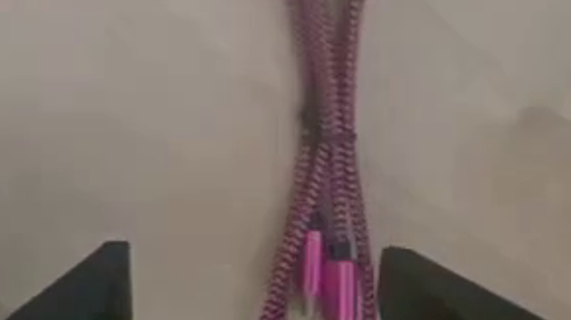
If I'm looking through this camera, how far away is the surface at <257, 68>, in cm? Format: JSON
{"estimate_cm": 17.8}

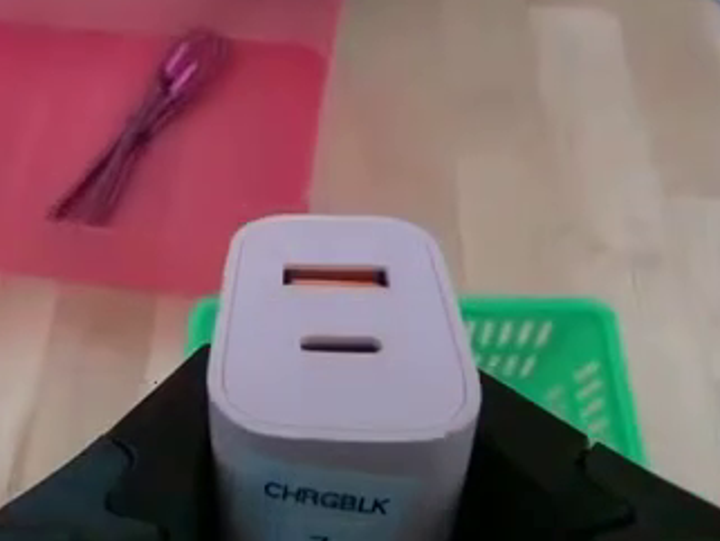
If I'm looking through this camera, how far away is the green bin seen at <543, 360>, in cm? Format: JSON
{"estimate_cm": 29.9}

